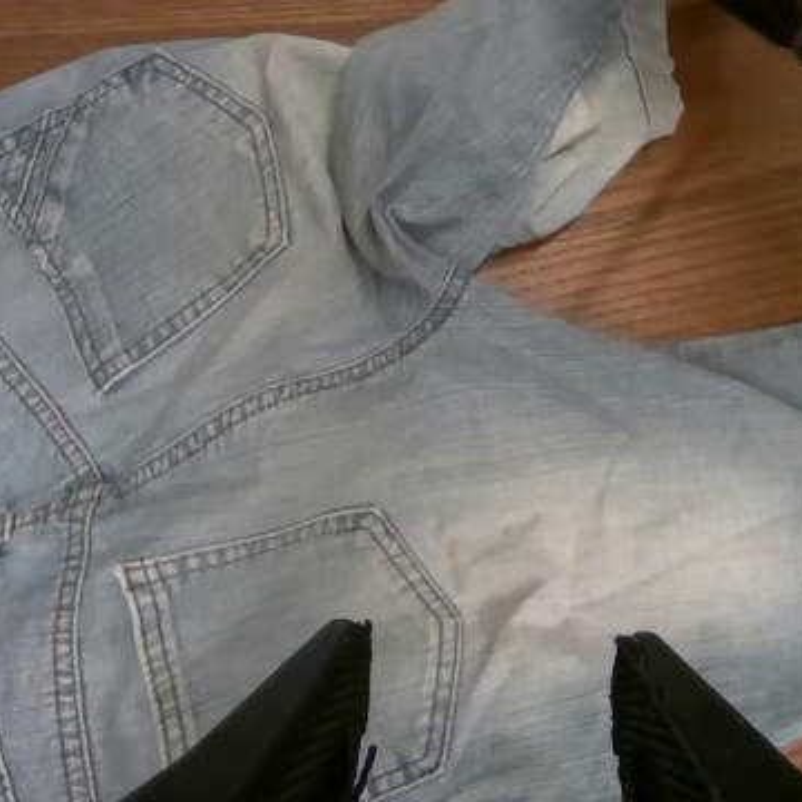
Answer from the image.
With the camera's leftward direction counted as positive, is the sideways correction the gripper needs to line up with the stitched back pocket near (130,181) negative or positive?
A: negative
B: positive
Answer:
B
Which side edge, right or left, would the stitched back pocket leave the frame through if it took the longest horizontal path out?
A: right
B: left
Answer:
A
